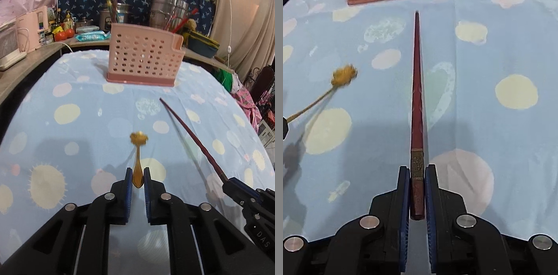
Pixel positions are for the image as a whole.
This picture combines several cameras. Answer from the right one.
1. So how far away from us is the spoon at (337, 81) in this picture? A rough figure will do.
9 inches
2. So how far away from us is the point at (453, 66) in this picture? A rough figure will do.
8 inches
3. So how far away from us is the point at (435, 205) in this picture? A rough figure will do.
4 inches
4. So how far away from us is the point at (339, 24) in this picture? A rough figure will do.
11 inches
